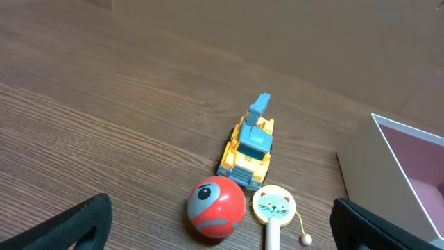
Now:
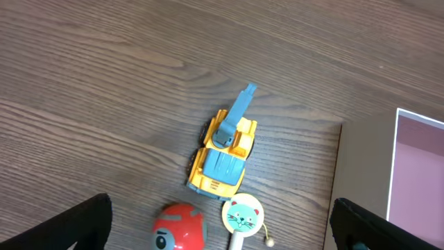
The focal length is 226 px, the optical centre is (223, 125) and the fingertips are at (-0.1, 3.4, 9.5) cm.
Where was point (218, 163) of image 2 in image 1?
[251, 132]
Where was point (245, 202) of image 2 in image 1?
[274, 192]
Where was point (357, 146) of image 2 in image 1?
[355, 156]
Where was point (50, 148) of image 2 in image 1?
[89, 138]
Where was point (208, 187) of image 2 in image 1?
[242, 162]
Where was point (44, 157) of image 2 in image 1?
[80, 144]
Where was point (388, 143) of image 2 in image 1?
[381, 143]
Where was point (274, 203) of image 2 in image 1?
[300, 205]
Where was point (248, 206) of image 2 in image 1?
[278, 195]
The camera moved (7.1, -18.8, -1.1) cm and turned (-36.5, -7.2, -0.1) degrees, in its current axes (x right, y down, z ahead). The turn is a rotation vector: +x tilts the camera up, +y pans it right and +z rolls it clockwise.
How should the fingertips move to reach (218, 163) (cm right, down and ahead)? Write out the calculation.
Match in image 1: (251, 132)
Lens distortion: small
With the camera's turn undone = (251, 132) rotated by (36.5, 7.2, 0.1) degrees = (291, -34)
Disparity in y = -34 - 163 = -197 px
Pixels from centre = -34 - 125 = -159 px
Depth = (focal length * move down - pixels from centre * move ahead) / disparity = (226 * (-18.8) - (-159) * (-1.1)) / (-197) = (-4248.8 - 174.9) / (-197) = -4423.7 / (-197) = 22.5 cm
Right of the camera = (x - centre x) * depth / focal length = (218 - 223) * 22.5 / 226 = -0.5 cm
Down from the camera = (y - centre y) * depth / focal length = (163 - 125) * 22.5 / 226 = 3.8 cm
From the fingertips = (right, down, depth) - fingertips = (-0.5, 3.8, 22.5) - (-0.1, 3.4, 9.5) = (-0.4, 0.4, 13.0) cm
Between the fingers? no
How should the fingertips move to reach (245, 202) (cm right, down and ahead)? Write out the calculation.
Match in image 1: (274, 192)
Lens distortion: small
With the camera's turn undone = (274, 192) rotated by (36.5, 7.2, 0.1) degrees = (307, 42)
Disparity in y = 42 - 202 = -160 px
Pixels from centre = 42 - 125 = -83 px
Depth = (focal length * move down - pixels from centre * move ahead) / disparity = (226 * (-18.8) - (-83) * (-1.1)) / (-160) = (-4248.8 - 91.3) / (-160) = -4340.1 / (-160) = 27.1 cm
Right of the camera = (x - centre x) * depth / focal length = (245 - 223) * 27.1 / 226 = 2.6 cm
Down from the camera = (y - centre y) * depth / focal length = (202 - 125) * 27.1 / 226 = 9.2 cm
From the fingertips = (right, down, depth) - fingertips = (2.6, 9.2, 27.1) - (-0.1, 3.4, 9.5) = (2.7, 5.8, 17.6) cm
Between the fingers? no
